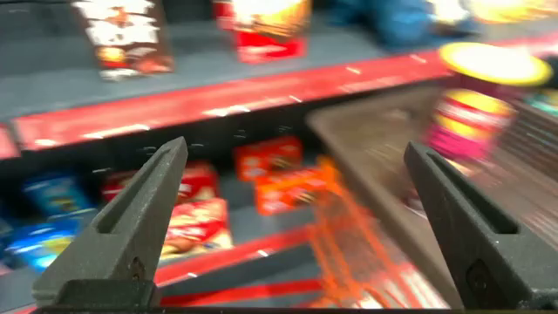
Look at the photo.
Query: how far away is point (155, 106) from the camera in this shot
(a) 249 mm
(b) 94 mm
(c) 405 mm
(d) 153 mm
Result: c
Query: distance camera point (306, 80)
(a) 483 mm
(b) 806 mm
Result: a
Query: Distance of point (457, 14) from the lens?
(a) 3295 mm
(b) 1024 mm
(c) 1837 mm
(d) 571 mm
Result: d
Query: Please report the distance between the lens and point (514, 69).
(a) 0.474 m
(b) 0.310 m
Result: b
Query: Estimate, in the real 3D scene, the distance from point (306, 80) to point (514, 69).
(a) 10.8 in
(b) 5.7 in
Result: a
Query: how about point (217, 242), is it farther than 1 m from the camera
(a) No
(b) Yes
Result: a
